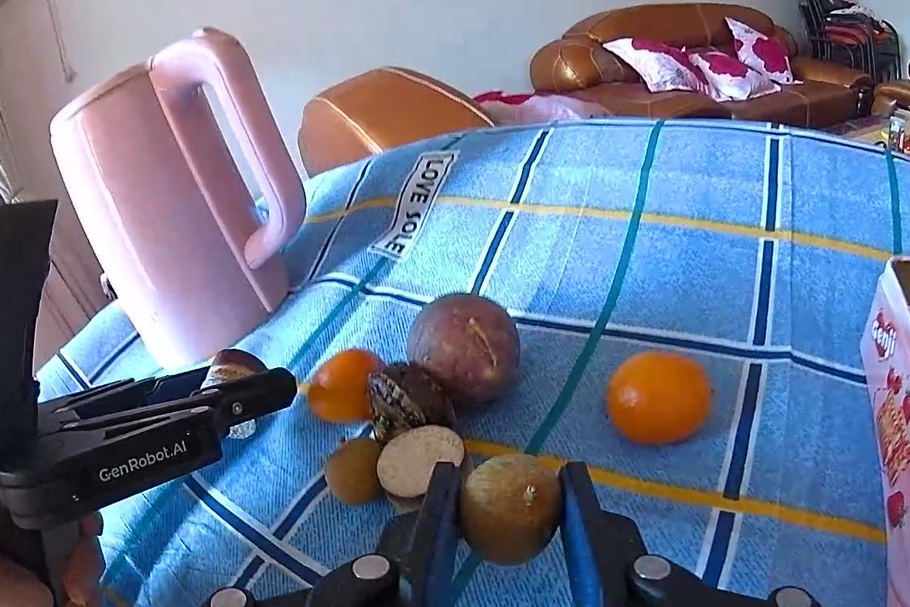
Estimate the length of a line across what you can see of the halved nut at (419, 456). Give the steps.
Real size ≈ 3.1 cm
Endpoints: (383, 486), (453, 430)
Size in the image = sqrt((453 - 383)^2 + (486 - 430)^2) = 90 px
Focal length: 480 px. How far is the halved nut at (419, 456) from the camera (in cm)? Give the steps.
Depth = focal length * real size / size in the image = 480 * 3.1 / 90 = 16.5 cm
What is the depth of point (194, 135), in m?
0.236
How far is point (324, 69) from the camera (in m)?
1.711
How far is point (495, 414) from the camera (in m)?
0.202
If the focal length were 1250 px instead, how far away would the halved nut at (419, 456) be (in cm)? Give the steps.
Depth = focal length * real size / size in the image = 1250 * 3.1 / 90 = 43.1 cm
